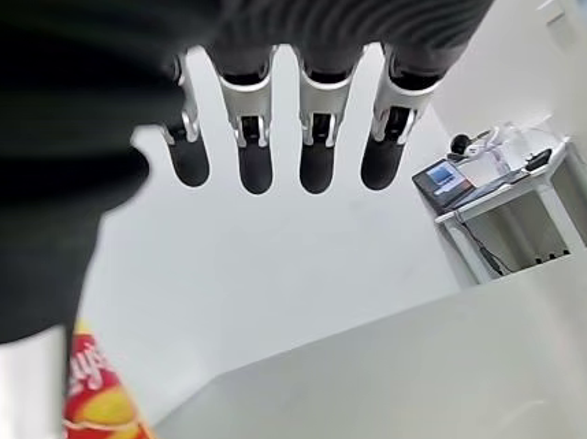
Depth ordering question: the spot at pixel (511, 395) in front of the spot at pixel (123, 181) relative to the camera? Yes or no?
no
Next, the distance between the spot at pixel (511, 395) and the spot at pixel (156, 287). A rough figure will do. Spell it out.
six hundred fifty-seven millimetres
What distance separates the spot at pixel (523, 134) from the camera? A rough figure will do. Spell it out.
one thousand seven hundred eleven millimetres
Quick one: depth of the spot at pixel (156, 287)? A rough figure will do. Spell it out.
eight hundred eleven millimetres
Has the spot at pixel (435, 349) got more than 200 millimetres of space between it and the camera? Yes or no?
yes
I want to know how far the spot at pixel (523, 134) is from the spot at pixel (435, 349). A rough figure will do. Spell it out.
one thousand five hundred thirty-nine millimetres
